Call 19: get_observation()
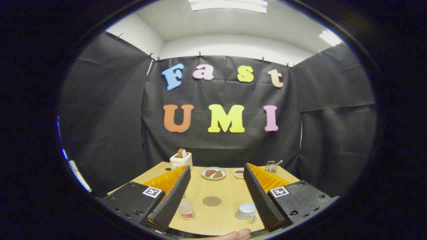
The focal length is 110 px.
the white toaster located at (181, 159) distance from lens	69.6 cm.
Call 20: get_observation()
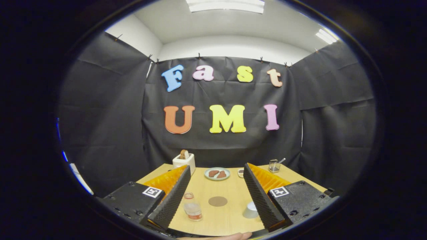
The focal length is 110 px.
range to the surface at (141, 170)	84.7 cm.
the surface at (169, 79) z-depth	106.0 cm.
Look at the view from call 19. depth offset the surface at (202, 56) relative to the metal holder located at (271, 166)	35.0 cm.
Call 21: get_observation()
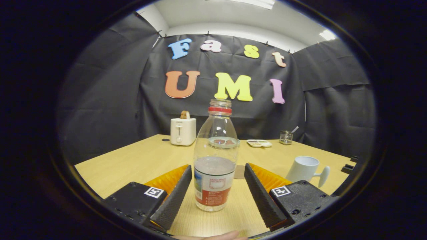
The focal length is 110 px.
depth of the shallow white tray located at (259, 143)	64.7 cm.
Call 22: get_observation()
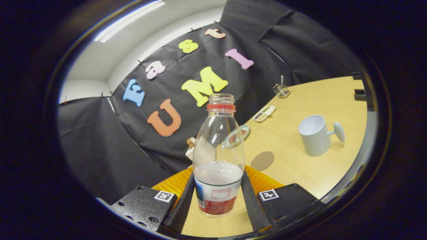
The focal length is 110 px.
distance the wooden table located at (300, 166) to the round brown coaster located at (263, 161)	15.9 cm.
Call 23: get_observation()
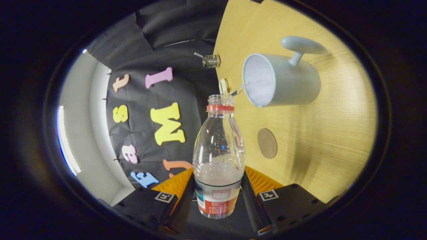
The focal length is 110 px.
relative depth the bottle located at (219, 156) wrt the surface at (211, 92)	-70.0 cm.
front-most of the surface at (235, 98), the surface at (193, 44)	The surface at (235, 98).
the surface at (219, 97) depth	10.8 cm.
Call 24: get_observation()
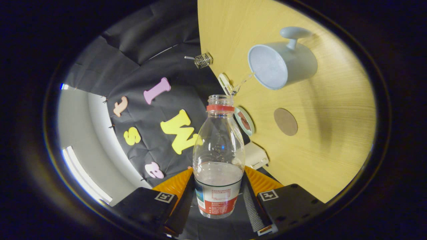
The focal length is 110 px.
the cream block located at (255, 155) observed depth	53.7 cm.
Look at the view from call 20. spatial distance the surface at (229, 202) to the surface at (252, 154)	65.2 cm.
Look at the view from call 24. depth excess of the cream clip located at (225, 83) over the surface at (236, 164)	48.5 cm.
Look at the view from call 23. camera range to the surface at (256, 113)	36.4 cm.
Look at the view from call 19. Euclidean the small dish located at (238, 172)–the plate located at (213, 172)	19.8 cm.
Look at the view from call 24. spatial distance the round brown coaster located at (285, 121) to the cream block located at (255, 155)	31.6 cm.
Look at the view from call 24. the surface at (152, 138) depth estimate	88.3 cm.
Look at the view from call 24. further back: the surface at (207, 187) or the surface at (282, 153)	The surface at (282, 153).
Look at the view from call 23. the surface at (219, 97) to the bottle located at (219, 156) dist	6.8 cm.
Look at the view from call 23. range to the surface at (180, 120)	81.7 cm.
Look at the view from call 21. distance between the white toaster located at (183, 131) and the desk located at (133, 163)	32.6 cm.
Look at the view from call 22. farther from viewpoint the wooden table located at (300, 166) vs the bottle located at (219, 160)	The wooden table.
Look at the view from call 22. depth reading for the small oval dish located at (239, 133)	10.8 cm.
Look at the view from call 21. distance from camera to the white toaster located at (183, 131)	55.9 cm.
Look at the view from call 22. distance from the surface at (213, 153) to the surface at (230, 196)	6.6 cm.
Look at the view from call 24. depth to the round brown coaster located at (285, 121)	29.0 cm.
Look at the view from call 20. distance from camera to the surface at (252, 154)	98.1 cm.
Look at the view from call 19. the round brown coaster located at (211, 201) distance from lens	42.1 cm.
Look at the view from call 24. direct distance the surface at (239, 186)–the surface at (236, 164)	3.8 cm.
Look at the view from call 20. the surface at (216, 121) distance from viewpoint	101.4 cm.
